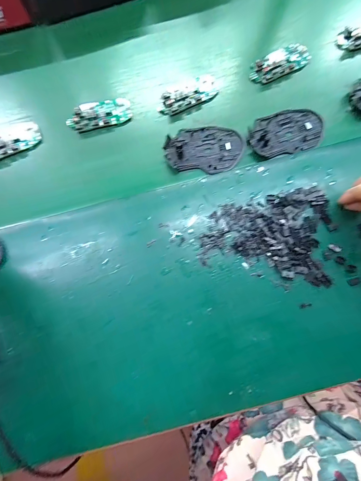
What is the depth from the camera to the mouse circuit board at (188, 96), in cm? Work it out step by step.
Edge pixels: (157, 110), (216, 84)
Physical size across the line of sight: about 10.0 cm
Size in pixels = sqrt((216 - 157)^2 + (110 - 84)^2) = 64 px
Focal length: about 240 px
Depth = focal length * physical size / size in pixels = 240 * 10.0 / 64 = 37.5 cm
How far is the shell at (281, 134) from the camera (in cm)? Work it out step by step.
Edge pixels: (247, 142), (323, 123)
Physical size across the line of sight: about 11.6 cm
Size in pixels = sqrt((323 - 247)^2 + (142 - 123)^2) = 78 px
Depth = focal length * physical size / size in pixels = 240 * 11.6 / 78 = 35.7 cm
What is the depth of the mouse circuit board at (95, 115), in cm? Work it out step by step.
Edge pixels: (65, 121), (131, 109)
Physical size across the line of sight: about 10.3 cm
Size in pixels = sqrt((131 - 65)^2 + (121 - 109)^2) = 67 px
Depth = focal length * physical size / size in pixels = 240 * 10.3 / 67 = 36.9 cm
